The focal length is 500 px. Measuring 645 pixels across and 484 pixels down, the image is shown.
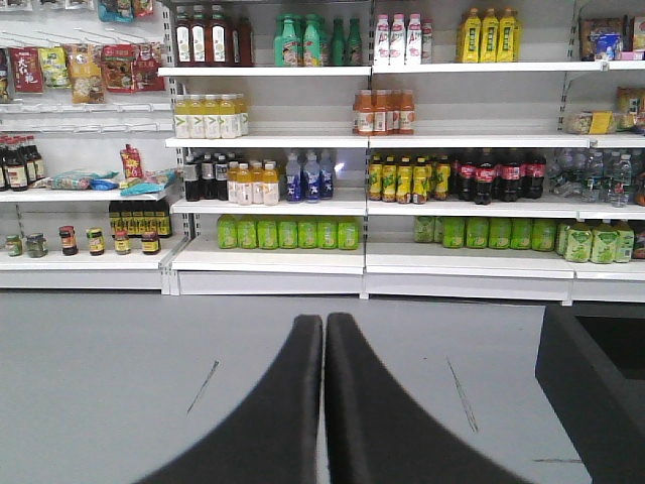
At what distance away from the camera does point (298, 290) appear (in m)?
2.216

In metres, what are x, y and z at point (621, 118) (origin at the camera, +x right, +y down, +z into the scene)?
(1.273, -0.458, 2.115)

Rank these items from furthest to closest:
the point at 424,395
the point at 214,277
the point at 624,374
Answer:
the point at 214,277 → the point at 424,395 → the point at 624,374

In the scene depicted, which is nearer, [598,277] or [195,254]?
[598,277]

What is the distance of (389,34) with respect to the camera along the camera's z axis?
2000 mm

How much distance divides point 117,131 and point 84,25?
0.489 m

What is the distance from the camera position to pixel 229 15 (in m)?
2.194

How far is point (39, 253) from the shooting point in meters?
2.335

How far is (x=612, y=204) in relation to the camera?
2112 millimetres

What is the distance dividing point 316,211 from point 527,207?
899 millimetres

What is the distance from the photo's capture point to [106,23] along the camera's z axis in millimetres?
2300

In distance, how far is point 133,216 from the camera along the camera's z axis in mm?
2452

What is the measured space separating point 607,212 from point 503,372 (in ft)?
2.824

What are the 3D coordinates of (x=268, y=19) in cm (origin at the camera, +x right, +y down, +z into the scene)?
(-22.4, -91.7, 221.4)

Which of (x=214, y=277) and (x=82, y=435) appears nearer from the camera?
(x=82, y=435)

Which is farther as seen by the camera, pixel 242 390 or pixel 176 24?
pixel 176 24

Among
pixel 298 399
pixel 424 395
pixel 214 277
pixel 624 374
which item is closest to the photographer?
pixel 298 399

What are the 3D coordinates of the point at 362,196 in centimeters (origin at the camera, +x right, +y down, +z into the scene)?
(20.2, -14.5, 234.0)

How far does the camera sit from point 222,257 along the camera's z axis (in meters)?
2.292

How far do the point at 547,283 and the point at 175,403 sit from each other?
154.9 centimetres

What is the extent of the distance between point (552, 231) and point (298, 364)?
239.9 cm

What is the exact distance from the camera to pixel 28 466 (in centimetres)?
131.9

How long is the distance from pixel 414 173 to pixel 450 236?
382 mm
